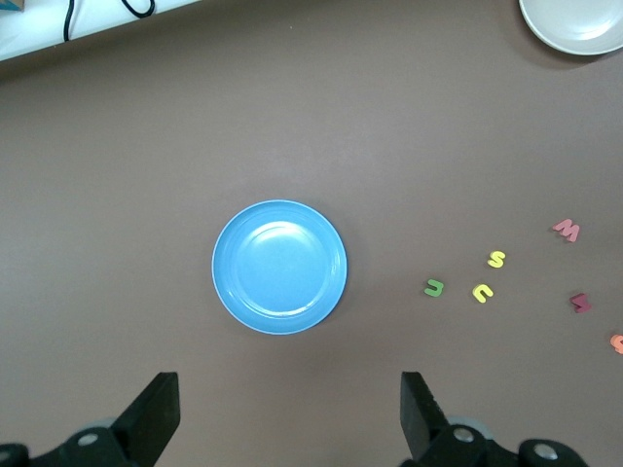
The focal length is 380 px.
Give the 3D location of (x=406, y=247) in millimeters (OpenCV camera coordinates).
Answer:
(137, 15, 564)

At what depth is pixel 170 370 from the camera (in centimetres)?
59.1

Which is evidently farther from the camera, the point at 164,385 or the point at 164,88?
the point at 164,88

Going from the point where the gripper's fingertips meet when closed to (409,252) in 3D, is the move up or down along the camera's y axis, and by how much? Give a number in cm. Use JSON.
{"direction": "up", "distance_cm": 4.0}

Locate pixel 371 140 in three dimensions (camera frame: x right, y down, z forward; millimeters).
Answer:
(84, -144, 560)

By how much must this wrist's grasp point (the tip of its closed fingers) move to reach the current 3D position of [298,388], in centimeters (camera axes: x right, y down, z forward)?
(-1.5, 17.2, 41.8)

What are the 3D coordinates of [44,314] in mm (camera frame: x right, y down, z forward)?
(-432, 123, 597)

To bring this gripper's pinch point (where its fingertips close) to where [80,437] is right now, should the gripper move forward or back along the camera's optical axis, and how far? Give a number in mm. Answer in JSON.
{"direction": "back", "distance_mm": 62}

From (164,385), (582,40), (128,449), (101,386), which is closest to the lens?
(128,449)

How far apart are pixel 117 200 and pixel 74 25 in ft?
0.89

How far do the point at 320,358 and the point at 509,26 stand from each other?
0.56 m

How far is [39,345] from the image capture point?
599mm

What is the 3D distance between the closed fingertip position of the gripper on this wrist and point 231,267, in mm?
420

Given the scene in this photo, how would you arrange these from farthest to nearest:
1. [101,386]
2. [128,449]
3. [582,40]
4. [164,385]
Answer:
[101,386] → [582,40] → [164,385] → [128,449]

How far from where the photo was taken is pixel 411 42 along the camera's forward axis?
1.808ft

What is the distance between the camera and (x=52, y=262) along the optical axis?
0.59 m

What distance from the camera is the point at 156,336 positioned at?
589mm

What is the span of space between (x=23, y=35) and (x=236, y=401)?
646mm

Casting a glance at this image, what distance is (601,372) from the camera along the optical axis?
1.835ft

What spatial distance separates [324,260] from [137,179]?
12.35 inches

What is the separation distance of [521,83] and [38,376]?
0.87 meters

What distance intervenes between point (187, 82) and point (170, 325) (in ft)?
1.23

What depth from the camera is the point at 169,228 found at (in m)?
0.58

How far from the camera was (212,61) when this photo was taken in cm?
56.6

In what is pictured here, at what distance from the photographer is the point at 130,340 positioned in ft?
1.94

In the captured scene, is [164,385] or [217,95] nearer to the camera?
[164,385]
